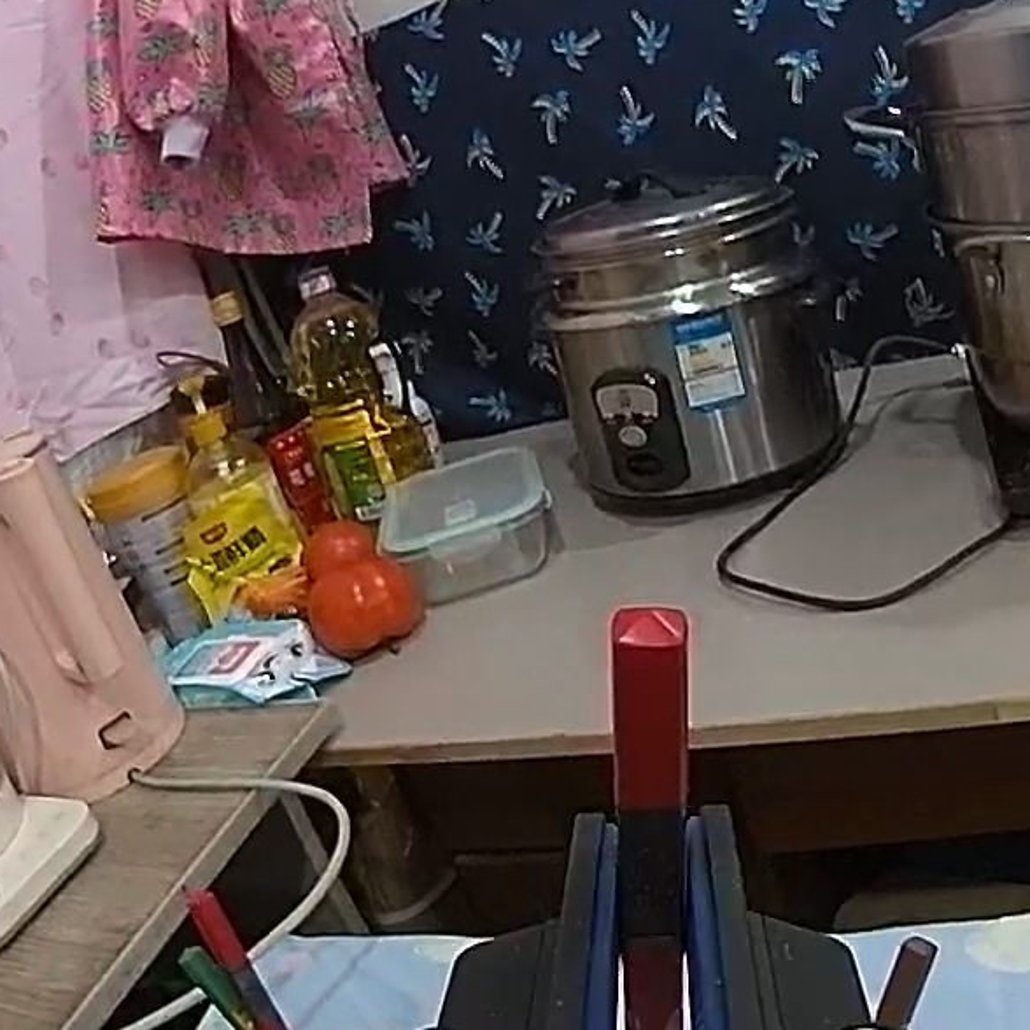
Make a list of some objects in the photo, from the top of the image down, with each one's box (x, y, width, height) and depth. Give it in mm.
- silver rice cooker: [538, 180, 301, 324], 862 mm
- cooking oil bottle: [289, 266, 144, 258], 1028 mm
- clear plastic container: [378, 445, 174, 161], 879 mm
- red tomato: [307, 554, 117, 106], 839 mm

